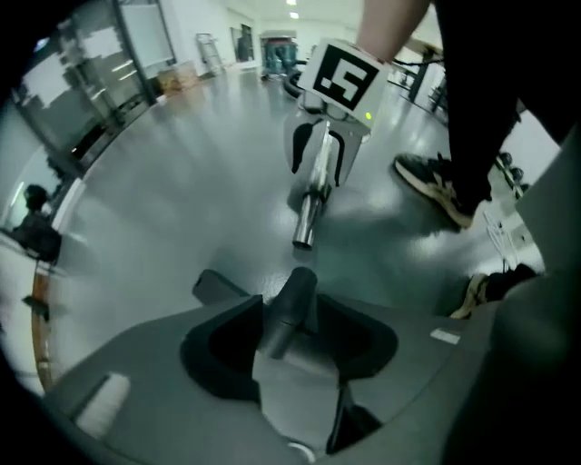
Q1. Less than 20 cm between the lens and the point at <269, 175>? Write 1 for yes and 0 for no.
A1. 0

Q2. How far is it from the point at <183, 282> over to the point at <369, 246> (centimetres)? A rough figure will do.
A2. 35 cm

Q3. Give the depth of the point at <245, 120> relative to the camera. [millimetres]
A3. 443 mm

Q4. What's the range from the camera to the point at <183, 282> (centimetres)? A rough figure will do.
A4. 20 cm

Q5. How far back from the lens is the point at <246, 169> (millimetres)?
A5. 315 mm

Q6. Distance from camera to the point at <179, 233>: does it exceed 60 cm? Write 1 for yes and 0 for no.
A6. 0

